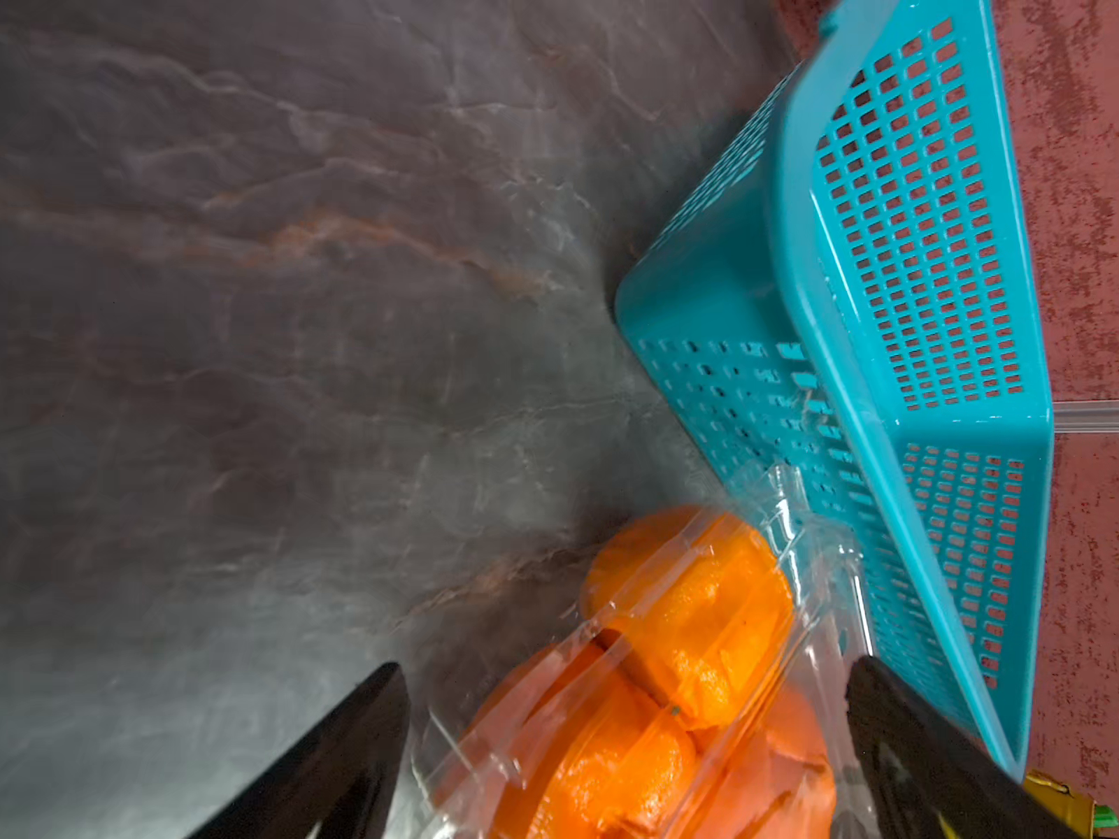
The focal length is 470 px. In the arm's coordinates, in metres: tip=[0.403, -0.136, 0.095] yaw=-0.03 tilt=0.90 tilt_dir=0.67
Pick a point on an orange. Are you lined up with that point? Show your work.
Orange: at (701, 616)
Where the gripper would land if it went straight down: (456, 591)
Error right in the picture ≈ 0.054 m
Error up in the picture ≈ -0.006 m
Picture right, in the arm's axes = (cos(yaw), sin(yaw)) = (cos(-0.03), sin(-0.03)) = (1.000, -0.030)
Picture up, in the arm's axes = (-sin(yaw), cos(yaw)) = (0.030, 1.000)
Move = error right × picture right + error up × picture up = 0.054 × (1.000, -0.030) + (-0.006) × (0.030, 1.000) = (0.054, -0.008) m
Goal = tip + move = (0.403, -0.136) + (0.054, -0.008) = (0.457, -0.144) m
Length of the move = √(0.054² + (-0.008)²) = 0.055 m
Lined up (within 0.02 m)? 0.055 ≥ 0.02, so no
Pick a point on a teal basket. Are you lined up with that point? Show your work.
Teal basket: at (827, 312)
Where the gripper would land if it went straight down: (456, 591)
Error right in the picture ≈ 0.037 m
Error up in the picture ≈ 0.072 m
Picture right, in the arm's axes = (cos(yaw), sin(yaw)) = (cos(-0.03), sin(-0.03)) = (1.000, -0.030)
Picture up, in the arm's axes = (-sin(yaw), cos(yaw)) = (0.030, 1.000)
Move = error right × picture right + error up × picture up = 0.037 × (1.000, -0.030) + 0.072 × (0.030, 1.000) = (0.039, 0.071) m
Goal = tip + move = (0.403, -0.136) + (0.039, 0.071) = (0.442, -0.065) m
Length of the move = √(0.039² + 0.071²) = 0.081 m
Lined up (within 0.02 m)? 0.081 ≥ 0.02, so no
